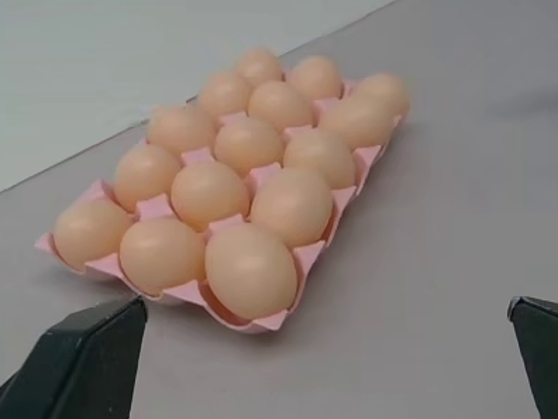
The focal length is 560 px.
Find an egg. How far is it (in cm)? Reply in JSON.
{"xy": [252, 277], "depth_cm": 23.6}
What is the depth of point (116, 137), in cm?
38.5
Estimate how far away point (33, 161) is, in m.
0.368
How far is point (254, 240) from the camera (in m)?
0.247
